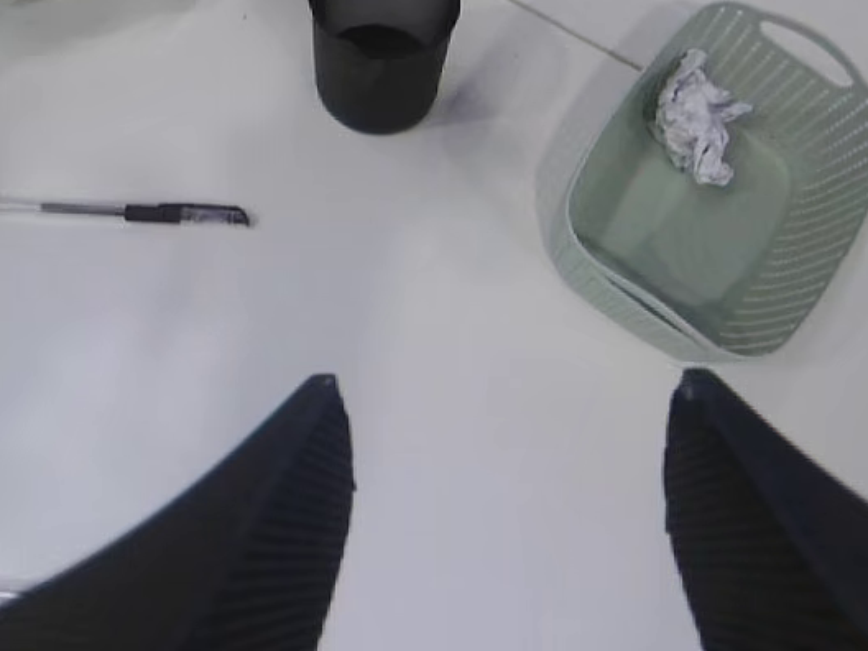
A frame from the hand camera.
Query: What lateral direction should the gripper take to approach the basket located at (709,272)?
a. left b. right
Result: b
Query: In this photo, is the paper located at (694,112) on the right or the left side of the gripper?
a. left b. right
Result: b
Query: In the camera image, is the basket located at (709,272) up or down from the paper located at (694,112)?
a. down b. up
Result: a
